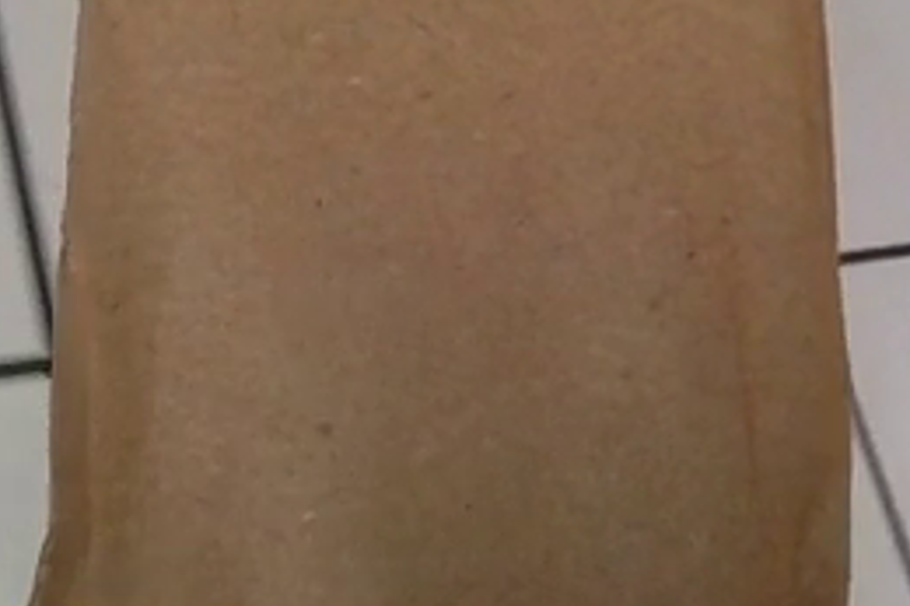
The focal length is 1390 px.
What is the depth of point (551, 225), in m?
0.086
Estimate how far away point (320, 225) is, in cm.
8.4
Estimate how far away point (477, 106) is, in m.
0.087
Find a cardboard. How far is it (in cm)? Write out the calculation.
Position in the image: (453, 376)
Edge pixels: (67, 233), (830, 238)
Apparent span = sqrt((830 - 67)^2 + (238 - 233)^2) = 763 px
Real span: about 4.9 cm
Distance from the camera = focal length * real span / apparent span = 1390 * 4.9 / 763 = 8.9 cm
